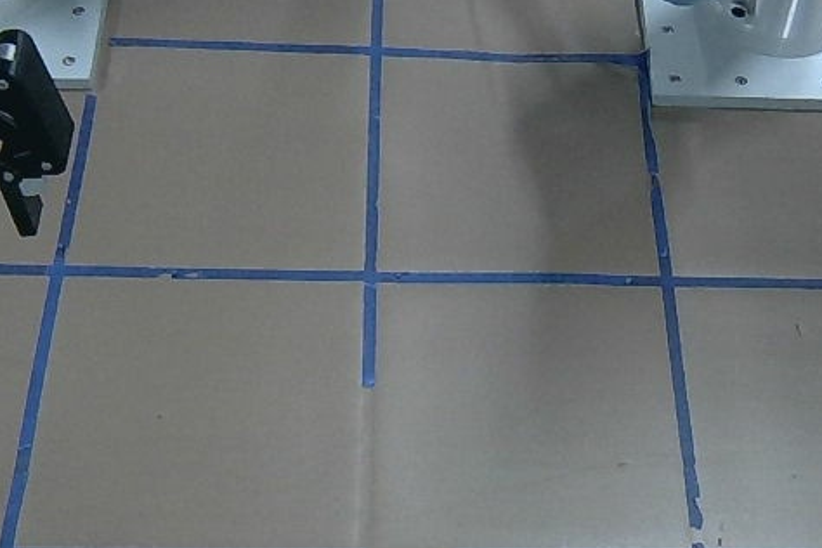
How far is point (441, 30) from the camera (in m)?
1.103
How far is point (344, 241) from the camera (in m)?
0.990
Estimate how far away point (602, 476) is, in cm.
89.1
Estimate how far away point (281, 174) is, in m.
1.022
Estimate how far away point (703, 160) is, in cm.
104.3
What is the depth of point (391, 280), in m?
0.972
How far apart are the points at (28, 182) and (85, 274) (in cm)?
42.9
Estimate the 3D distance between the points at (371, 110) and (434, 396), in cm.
28.5
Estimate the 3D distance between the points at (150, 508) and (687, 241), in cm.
48.0
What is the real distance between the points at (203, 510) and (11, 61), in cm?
44.2
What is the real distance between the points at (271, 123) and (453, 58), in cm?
18.0
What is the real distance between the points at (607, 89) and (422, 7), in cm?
19.0
